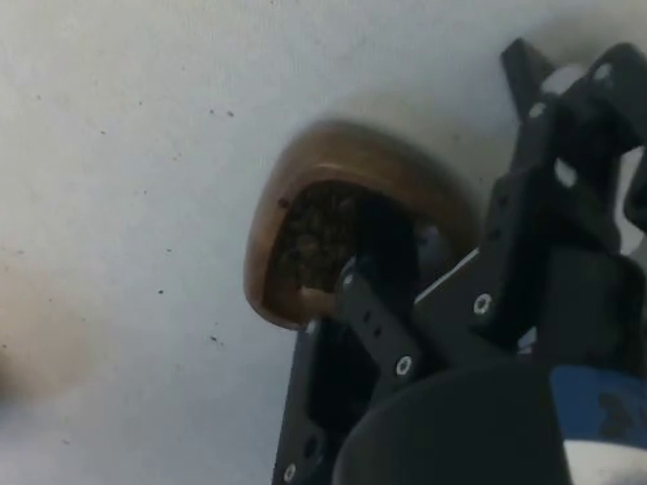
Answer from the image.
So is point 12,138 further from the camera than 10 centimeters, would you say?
Yes
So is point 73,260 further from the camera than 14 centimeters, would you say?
Yes
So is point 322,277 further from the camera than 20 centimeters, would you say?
Yes
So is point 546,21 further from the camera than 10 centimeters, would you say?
Yes
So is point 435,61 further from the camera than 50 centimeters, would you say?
No
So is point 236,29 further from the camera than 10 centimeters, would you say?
Yes
